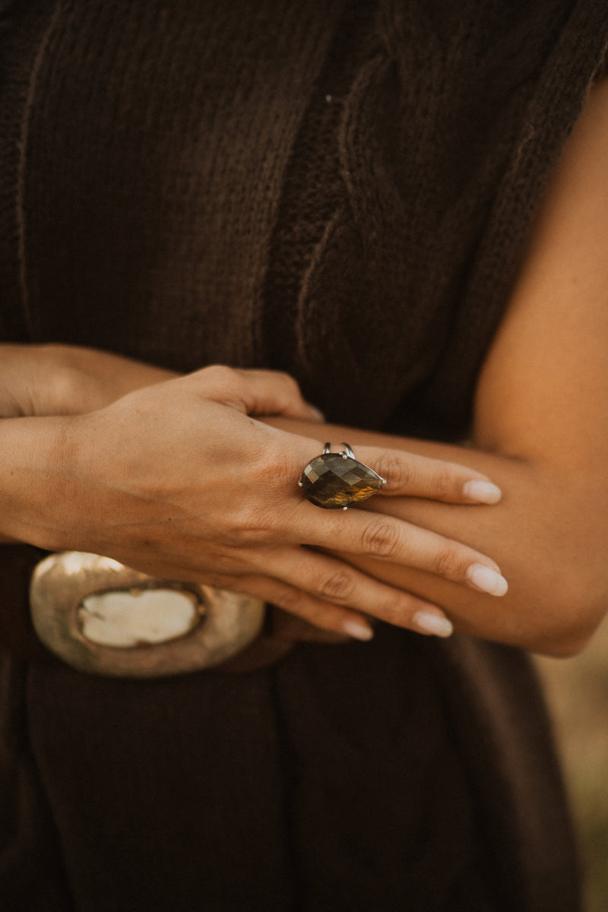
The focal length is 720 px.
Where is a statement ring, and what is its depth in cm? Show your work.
Position in the image: (338, 479)
Edges: (300, 479), (384, 480)
Span in pixels = sqrt((384 - 300)**2 + (480 - 479)**2) = 84 px
Actual span ~ 2.8 cm
Distance from the camera = focal length * actual span / span in pixels = 720 * 2.8 / 84 = 24.0 cm
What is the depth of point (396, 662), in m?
0.33
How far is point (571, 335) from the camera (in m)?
0.24
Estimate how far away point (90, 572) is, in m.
0.27
